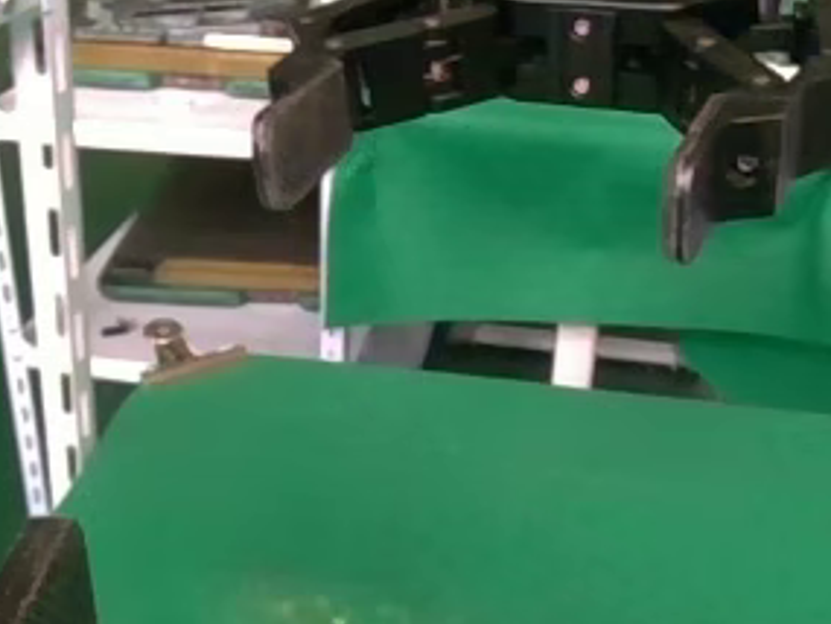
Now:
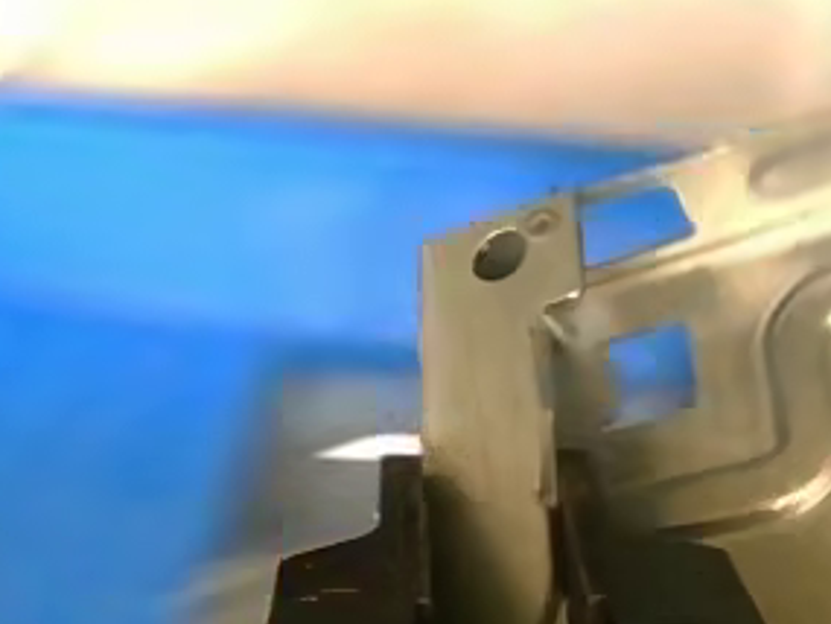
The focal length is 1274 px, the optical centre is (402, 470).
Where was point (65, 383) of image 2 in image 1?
out of view
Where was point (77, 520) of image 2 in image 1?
out of view
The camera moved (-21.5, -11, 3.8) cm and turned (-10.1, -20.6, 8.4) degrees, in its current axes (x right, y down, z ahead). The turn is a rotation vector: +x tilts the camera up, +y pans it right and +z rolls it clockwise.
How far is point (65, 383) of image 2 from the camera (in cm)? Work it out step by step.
Same point in image 1: out of view, so can't triangulate
Depth ≈ 44.0 cm
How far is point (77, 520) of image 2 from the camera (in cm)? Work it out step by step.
Same point in image 1: out of view, so can't triangulate
Depth ≈ 39.6 cm
